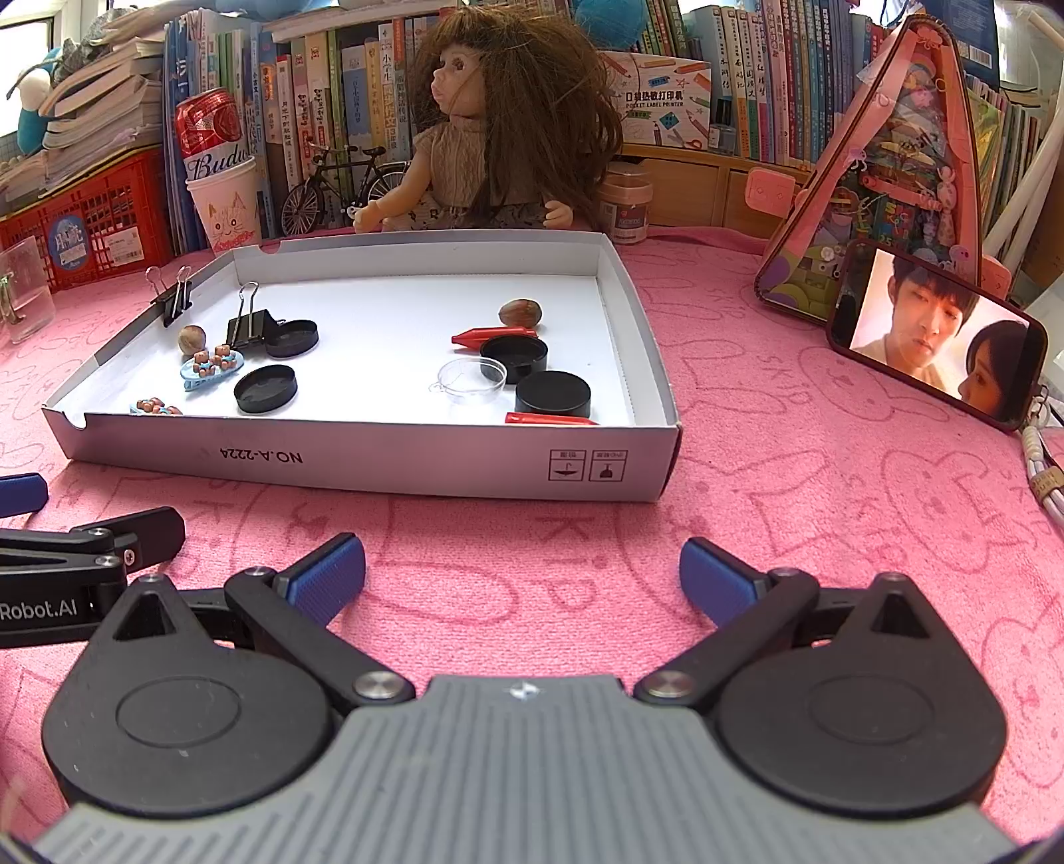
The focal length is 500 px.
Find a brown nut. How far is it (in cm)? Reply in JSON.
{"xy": [519, 313], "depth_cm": 27.3}
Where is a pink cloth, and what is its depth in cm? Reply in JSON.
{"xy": [814, 463], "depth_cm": 19.6}
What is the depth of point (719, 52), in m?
0.365
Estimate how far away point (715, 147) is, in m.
0.415
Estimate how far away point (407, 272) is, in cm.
34.8
